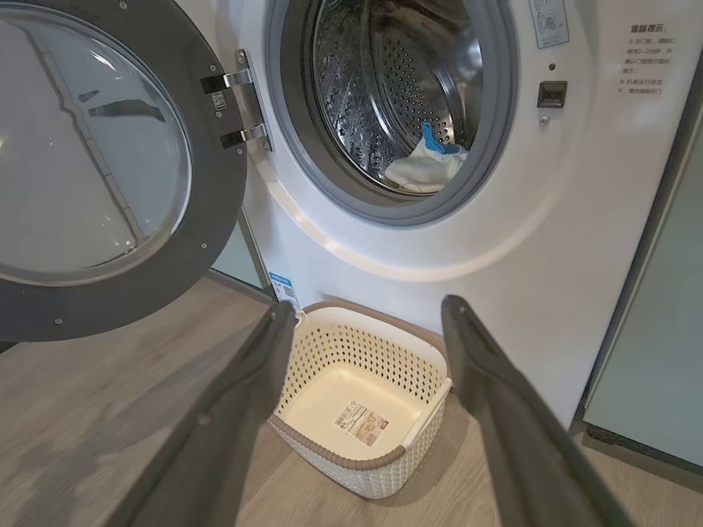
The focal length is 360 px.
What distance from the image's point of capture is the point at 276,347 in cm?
9.0

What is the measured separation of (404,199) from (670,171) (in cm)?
29.7

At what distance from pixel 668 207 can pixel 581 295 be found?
0.120 m

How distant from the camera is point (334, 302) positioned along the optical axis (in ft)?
2.109

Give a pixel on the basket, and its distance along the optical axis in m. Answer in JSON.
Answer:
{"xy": [370, 351], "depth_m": 0.648}

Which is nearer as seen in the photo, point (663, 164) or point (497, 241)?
point (663, 164)

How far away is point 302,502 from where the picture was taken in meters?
0.509

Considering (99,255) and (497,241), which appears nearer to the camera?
(497,241)

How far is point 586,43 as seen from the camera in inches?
10.19

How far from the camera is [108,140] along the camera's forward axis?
1.409 feet

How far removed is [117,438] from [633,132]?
880 millimetres

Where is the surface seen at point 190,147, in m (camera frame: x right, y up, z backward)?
(-0.209, 0.151, -0.471)

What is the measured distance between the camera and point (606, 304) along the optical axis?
0.351 meters

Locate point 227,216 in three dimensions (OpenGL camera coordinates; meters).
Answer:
(-0.188, 0.072, -0.550)

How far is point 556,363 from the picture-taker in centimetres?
43.3

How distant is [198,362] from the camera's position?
2.639ft

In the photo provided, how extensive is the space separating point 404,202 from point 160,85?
1.085ft

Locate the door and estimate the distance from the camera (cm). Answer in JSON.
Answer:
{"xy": [49, 147], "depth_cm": 39.6}
